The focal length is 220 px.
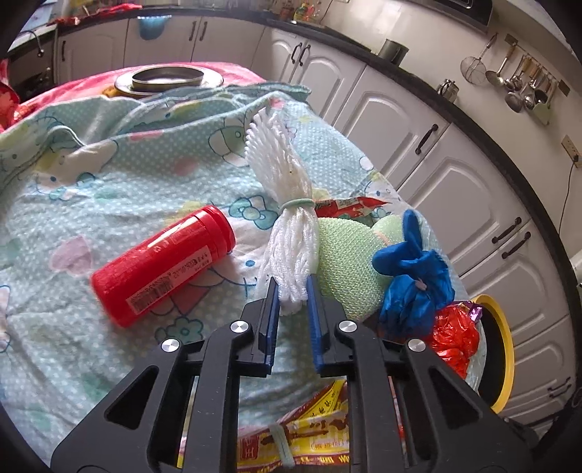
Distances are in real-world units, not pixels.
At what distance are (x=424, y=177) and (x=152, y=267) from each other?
78.5cm

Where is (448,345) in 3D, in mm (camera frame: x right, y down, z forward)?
(117, 85, 120)

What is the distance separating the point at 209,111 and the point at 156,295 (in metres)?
0.220

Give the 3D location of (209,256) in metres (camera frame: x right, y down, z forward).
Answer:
(-0.049, 0.015, 0.127)

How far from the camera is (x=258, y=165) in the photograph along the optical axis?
0.161 m

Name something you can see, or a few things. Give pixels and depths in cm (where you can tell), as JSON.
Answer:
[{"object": "blue bag", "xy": [415, 277], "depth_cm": 13.2}, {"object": "patterned cloth", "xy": [73, 346]}]

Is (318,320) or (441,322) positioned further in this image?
(441,322)

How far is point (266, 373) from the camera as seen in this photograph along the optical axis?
0.223 feet

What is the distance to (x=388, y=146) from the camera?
72.2 cm

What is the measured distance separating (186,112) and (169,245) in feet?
0.614

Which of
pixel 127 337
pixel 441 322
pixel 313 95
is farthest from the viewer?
pixel 313 95

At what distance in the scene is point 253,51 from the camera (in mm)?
1081

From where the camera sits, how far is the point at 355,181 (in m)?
0.267

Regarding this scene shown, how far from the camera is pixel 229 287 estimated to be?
0.451 ft

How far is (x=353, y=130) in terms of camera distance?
82.1 centimetres

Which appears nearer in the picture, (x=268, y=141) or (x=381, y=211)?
(x=268, y=141)

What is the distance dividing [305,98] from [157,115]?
30.7 cm

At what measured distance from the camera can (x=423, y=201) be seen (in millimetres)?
673
